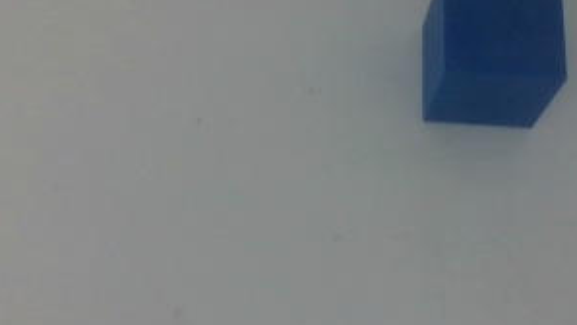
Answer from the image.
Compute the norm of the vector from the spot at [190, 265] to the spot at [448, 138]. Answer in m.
They're about 0.129 metres apart.

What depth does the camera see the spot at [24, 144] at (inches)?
Somewhere near 15.4 inches.

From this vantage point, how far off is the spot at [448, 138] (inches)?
Roughly 15.6 inches.

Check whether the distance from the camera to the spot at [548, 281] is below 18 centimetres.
no

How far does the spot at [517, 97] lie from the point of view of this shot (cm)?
Maybe 36.9 centimetres.

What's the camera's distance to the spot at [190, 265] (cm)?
Depth: 37.1 centimetres.

